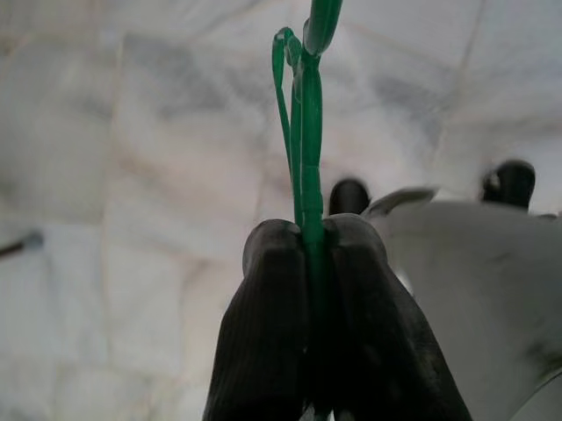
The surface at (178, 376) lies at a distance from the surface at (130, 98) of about 0.52 m.
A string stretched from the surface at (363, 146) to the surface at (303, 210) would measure 0.52 m.
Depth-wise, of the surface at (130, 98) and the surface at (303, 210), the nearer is the surface at (303, 210).
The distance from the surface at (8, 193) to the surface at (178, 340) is 0.42 m.
